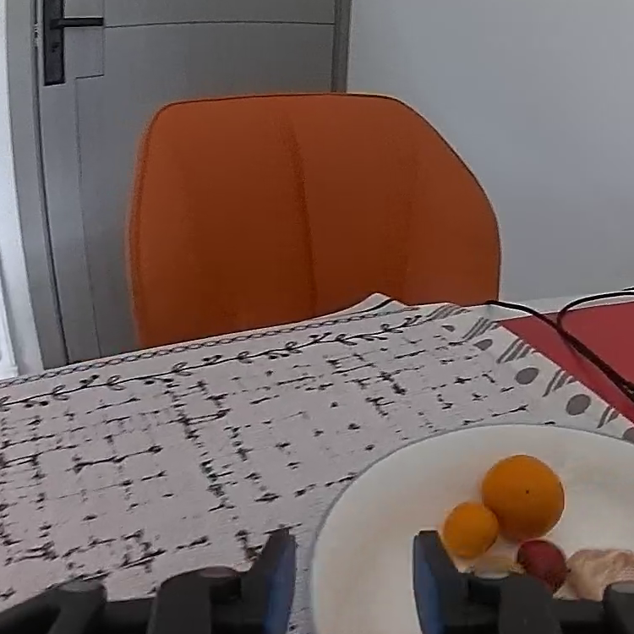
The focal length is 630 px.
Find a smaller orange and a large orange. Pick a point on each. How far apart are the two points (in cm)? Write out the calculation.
Smaller orange: at (469, 529), depth ≈ 25.2 cm
Large orange: at (521, 496), depth ≈ 25.6 cm
Gap across the image ≈ 2.6 cm
Depth gap = 25.6 - 25.2 = 0.4 cm
Distance = sqrt(gap across the image^2 + depth gap^2) = sqrt(2.6^2 + 0.4^2) = 2.6 cm
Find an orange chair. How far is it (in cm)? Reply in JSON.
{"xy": [308, 226], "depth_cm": 73.3}
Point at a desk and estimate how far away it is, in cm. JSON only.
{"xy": [25, 475], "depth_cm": 29.9}
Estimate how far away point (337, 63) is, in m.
1.541
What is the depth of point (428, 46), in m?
1.233
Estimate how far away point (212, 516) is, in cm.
28.5
